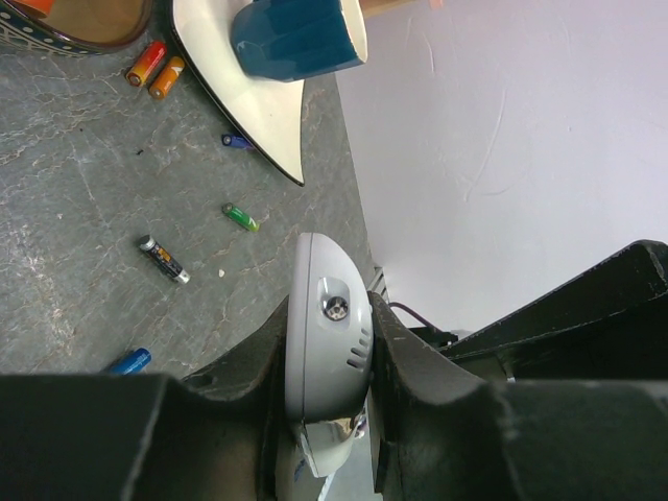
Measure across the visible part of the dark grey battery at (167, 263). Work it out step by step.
Real size ≈ 4.2 cm
Edge pixels: (141, 237), (186, 282)
Apparent size = √((186 - 141)² + (282 - 237)²) = 64 px
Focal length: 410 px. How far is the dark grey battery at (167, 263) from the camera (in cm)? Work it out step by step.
Distance = focal length × real size / apparent size = 410 × 4.2 / 64 = 26.9 cm
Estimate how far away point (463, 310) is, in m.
0.808
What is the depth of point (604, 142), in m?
0.665
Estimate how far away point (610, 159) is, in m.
0.670
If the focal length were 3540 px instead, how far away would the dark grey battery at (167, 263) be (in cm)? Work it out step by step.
Distance = focal length × real size / apparent size = 3540 × 4.2 / 64 = 232.3 cm
